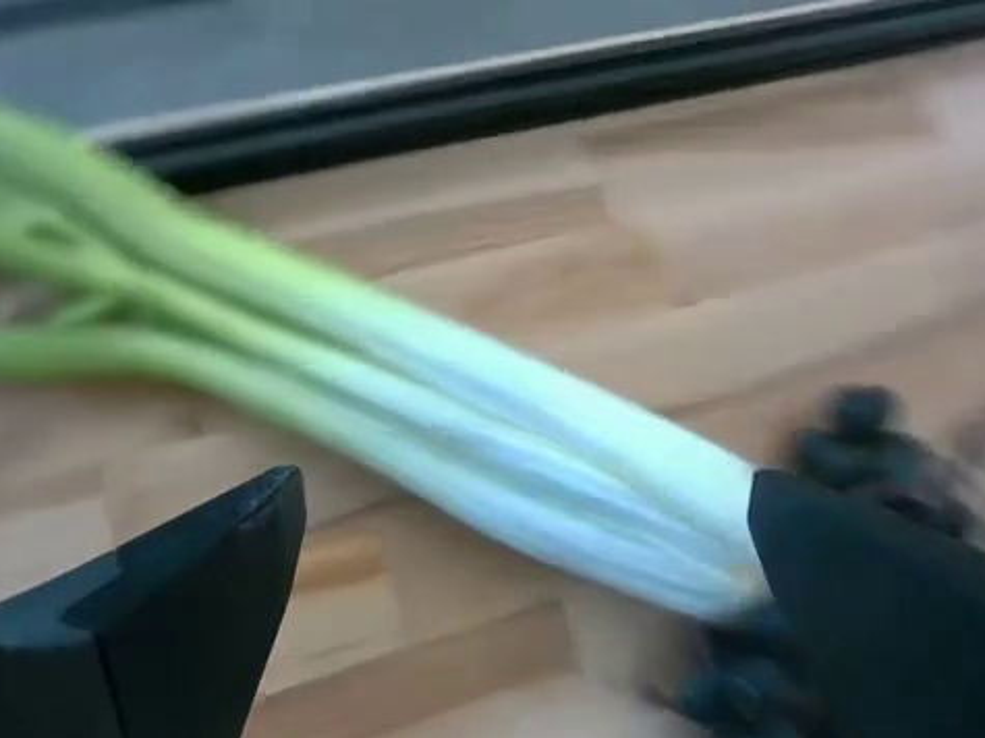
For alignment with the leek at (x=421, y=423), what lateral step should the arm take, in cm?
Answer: left 2.6 cm
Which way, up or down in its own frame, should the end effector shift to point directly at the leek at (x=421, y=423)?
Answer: down
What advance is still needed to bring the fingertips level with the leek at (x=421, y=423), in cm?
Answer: around 10.2 cm
